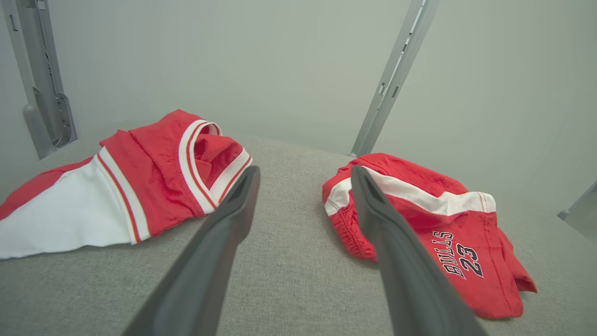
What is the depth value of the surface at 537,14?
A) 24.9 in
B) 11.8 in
A
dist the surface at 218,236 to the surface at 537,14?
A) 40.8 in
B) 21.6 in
A
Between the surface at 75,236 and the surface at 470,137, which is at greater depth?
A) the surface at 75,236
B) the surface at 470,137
B
